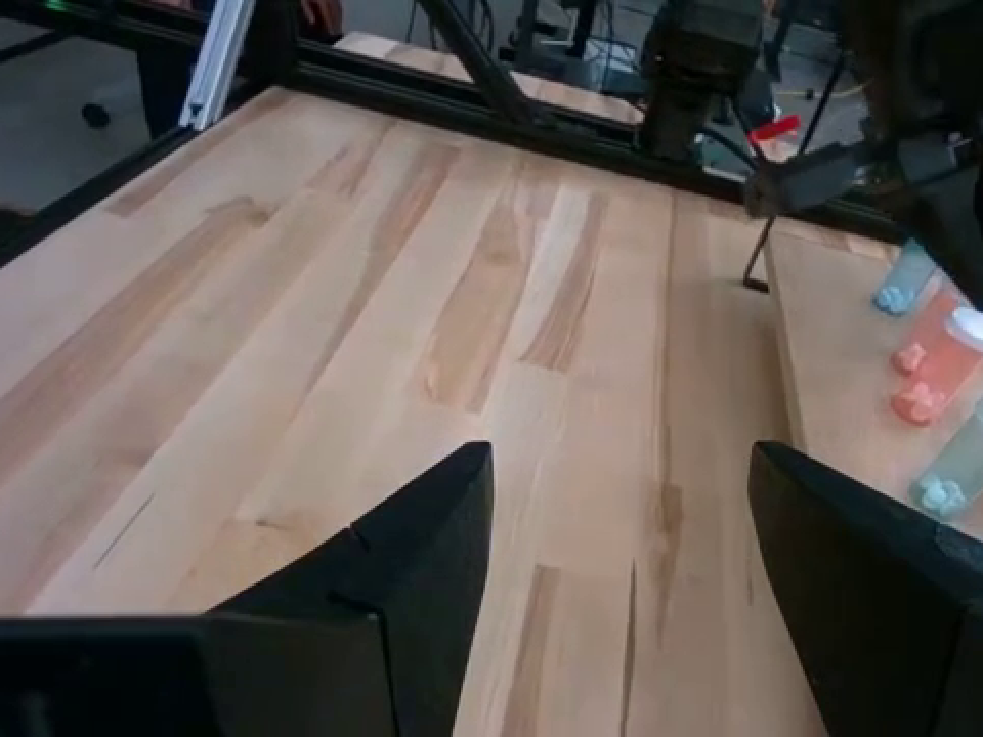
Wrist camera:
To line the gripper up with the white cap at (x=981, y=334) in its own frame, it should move 0.18 m right and 0.04 m down.
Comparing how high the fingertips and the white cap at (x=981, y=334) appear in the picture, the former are lower.
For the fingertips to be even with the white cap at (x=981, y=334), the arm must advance 0.20 m.
